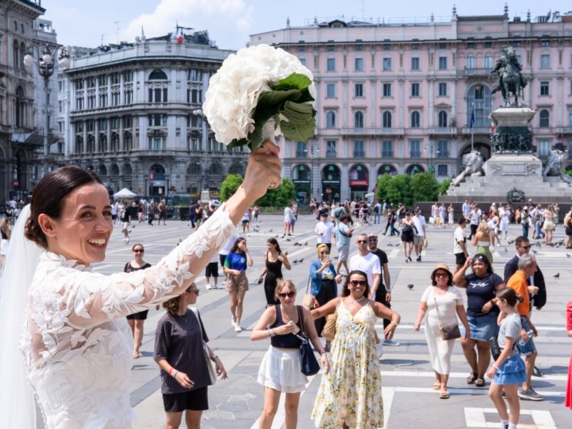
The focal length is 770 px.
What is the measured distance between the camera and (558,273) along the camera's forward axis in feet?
62.5

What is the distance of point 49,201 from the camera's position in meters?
2.78

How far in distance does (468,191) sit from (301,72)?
47.4 m

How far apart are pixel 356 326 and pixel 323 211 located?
14386mm

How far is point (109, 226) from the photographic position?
9.16 ft

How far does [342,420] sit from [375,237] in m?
6.19

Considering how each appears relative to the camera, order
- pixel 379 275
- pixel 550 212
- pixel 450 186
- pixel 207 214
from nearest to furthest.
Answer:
pixel 379 275
pixel 550 212
pixel 207 214
pixel 450 186

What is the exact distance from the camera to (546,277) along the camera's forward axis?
19590 mm

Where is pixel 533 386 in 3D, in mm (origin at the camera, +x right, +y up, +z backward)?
(2913, -2028, -9122)

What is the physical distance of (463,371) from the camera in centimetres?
988

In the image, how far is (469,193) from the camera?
48549 mm

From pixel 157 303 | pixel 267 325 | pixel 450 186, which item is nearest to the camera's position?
pixel 157 303

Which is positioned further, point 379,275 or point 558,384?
point 379,275

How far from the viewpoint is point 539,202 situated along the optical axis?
4638 cm

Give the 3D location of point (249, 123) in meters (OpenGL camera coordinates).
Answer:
(-0.13, 0.31, -2.63)

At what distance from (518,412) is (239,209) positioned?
5.54m

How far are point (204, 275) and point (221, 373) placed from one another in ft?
46.0

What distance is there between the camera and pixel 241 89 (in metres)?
2.63

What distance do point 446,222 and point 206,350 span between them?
43.1 metres

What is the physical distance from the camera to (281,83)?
8.77 ft

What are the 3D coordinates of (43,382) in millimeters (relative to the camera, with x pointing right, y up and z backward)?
(-861, -595, -2737)

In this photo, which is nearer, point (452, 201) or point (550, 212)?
point (550, 212)

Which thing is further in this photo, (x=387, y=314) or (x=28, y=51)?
(x=28, y=51)
